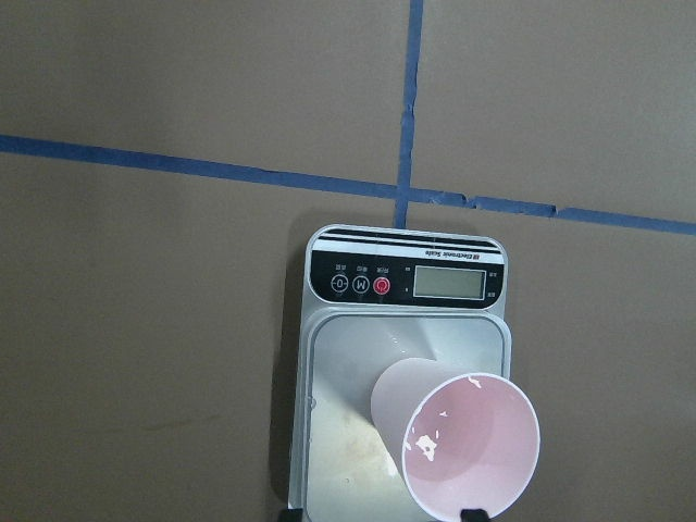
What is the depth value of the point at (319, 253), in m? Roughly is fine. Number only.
0.33

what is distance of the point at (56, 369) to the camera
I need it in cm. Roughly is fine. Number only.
31

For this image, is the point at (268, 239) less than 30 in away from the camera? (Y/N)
Y

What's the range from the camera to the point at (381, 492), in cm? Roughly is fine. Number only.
33

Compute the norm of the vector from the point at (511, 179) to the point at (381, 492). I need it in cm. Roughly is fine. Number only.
24

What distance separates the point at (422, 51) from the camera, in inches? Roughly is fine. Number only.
14

